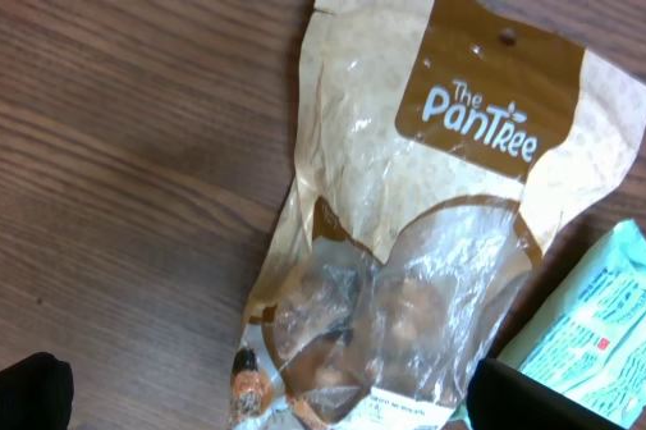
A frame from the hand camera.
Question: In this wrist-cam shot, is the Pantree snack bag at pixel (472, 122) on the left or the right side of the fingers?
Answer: Should be right.

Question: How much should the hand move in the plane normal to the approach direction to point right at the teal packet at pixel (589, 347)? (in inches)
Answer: Move 5.9 in to the right and 2.3 in down.

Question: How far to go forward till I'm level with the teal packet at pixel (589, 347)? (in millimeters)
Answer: 74 mm or so.

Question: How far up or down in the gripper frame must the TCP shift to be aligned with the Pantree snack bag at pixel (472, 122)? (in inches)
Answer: The gripper should go 1.6 in up.

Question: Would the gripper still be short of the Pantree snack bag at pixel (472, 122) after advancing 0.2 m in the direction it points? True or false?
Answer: False.

